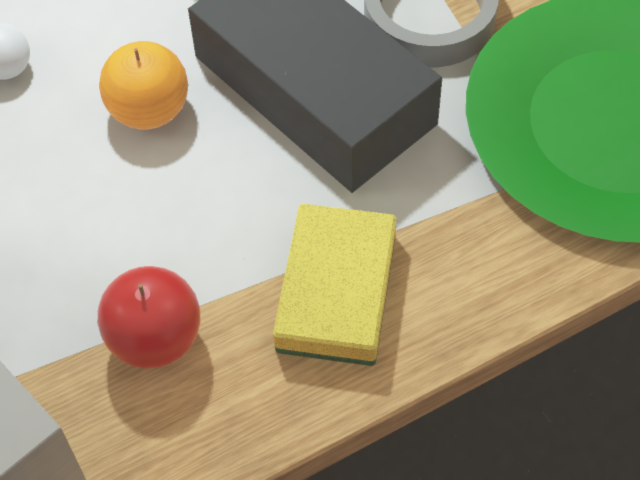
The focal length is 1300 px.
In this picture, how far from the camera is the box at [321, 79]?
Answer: 86.4 centimeters
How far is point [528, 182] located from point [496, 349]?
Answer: 12.1 centimeters
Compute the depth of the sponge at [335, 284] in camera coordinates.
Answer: 81.5 centimeters
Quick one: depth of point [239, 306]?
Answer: 83.8 centimeters
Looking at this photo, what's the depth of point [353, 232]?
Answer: 83.5 centimeters
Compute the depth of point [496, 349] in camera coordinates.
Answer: 81.8 centimeters
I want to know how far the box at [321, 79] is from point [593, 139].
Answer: 19.4 centimeters
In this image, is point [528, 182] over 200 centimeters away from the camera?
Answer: no
